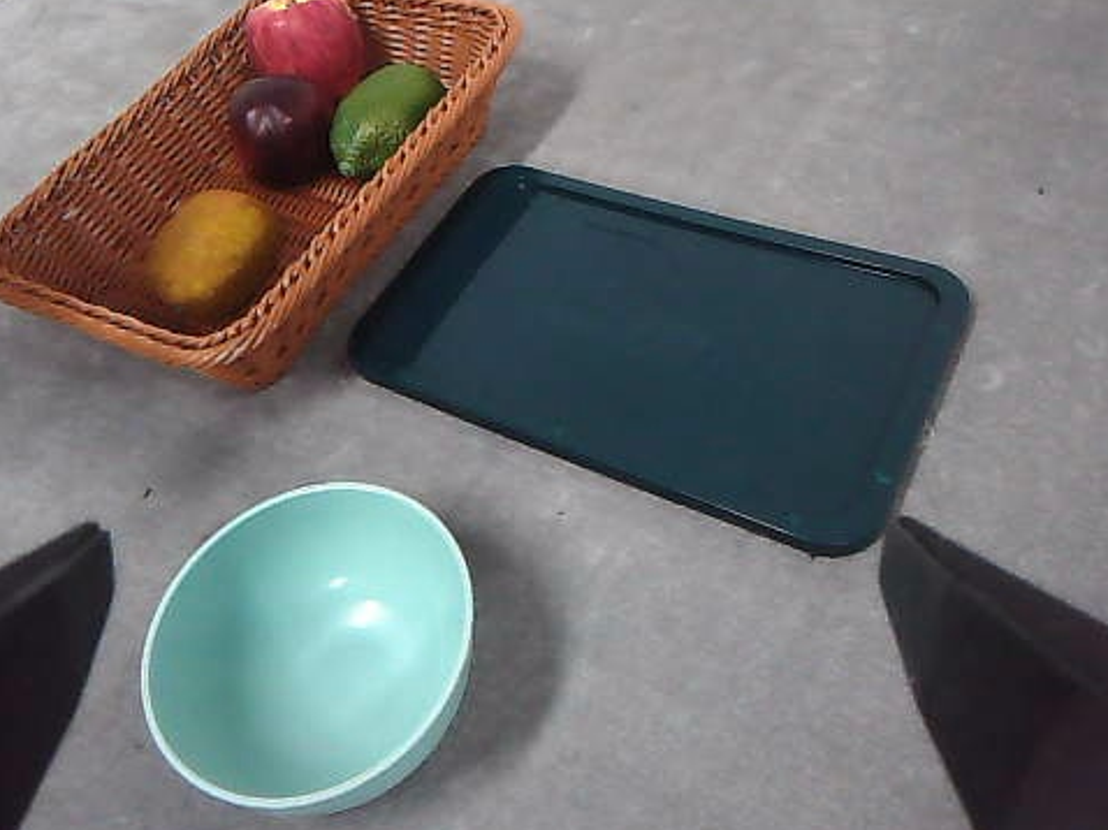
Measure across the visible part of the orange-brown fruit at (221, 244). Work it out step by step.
Actual span ≈ 7.3 cm
Edge pixels: (171, 306), (261, 197)
Span in the image = √((261 − 171)² + (306 − 197)²) = 141 px
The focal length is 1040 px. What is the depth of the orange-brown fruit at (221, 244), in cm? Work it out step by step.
Distance from the camera = focal length × actual span / span in the image = 1040 × 7.3 / 141 = 53.8 cm
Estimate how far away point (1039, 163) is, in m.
0.53
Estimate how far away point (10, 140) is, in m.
0.72
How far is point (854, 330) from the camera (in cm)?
47.7
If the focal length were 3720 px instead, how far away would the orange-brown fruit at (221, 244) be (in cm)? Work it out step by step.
Distance from the camera = focal length × actual span / span in the image = 3720 × 7.3 / 141 = 192.6 cm
